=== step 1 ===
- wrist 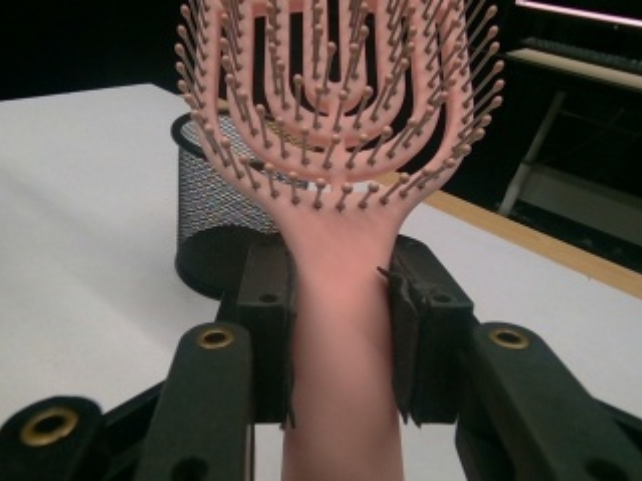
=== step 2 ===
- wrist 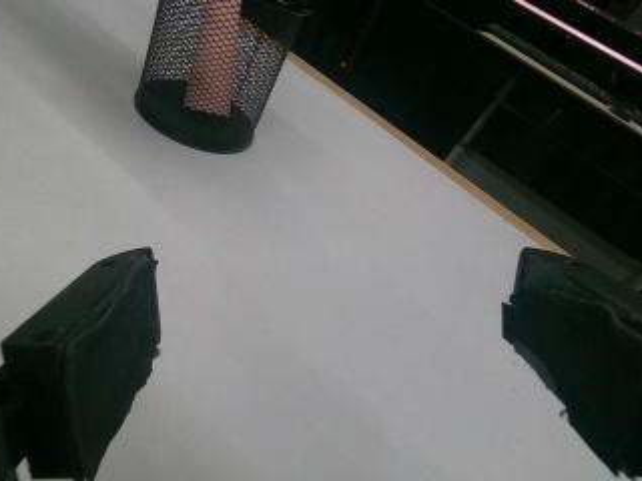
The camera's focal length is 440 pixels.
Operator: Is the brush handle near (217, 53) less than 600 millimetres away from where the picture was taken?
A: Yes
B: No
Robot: A
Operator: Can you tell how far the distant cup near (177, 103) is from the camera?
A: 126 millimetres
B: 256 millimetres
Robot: B
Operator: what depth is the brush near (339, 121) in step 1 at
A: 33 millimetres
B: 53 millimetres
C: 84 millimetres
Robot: C
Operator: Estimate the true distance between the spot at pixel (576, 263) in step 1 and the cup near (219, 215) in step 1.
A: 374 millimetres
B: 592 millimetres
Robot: A
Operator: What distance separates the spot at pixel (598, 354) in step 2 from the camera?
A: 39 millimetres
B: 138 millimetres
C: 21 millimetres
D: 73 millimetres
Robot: D
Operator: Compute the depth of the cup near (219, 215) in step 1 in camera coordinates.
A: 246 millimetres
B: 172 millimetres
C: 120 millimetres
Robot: A
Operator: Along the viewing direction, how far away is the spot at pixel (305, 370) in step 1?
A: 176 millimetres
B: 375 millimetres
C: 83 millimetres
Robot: C
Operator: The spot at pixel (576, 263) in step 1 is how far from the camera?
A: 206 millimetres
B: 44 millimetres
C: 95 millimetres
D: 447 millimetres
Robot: D
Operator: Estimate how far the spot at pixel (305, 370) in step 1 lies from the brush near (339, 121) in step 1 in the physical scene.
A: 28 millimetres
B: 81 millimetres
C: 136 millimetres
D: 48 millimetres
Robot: D
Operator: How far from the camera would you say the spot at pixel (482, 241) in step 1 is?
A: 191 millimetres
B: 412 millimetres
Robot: B
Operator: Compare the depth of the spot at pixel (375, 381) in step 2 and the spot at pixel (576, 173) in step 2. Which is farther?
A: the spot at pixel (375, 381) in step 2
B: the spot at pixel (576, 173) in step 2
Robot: B
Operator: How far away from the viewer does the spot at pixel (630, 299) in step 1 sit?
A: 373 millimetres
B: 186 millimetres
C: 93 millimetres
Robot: A
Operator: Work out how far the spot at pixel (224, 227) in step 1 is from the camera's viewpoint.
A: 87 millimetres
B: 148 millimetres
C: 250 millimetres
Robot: C
